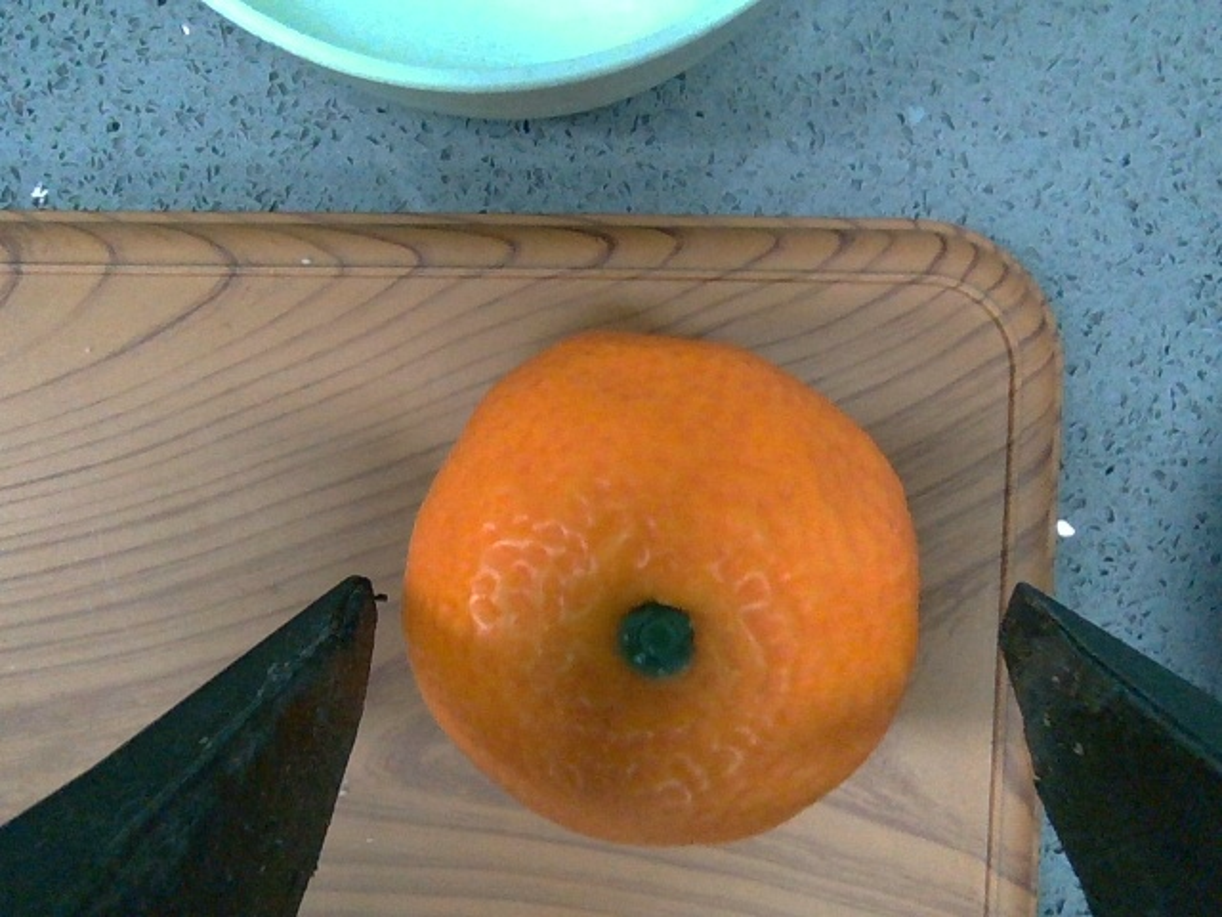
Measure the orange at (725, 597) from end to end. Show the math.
Actual span: about 6.4 cm
Edges: (408, 567), (916, 615)
Span in pixels = sqrt((916 - 408)^2 + (615 - 567)^2) = 510 px
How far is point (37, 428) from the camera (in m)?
0.153
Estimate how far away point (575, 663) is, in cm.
8.5
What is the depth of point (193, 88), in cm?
15.9
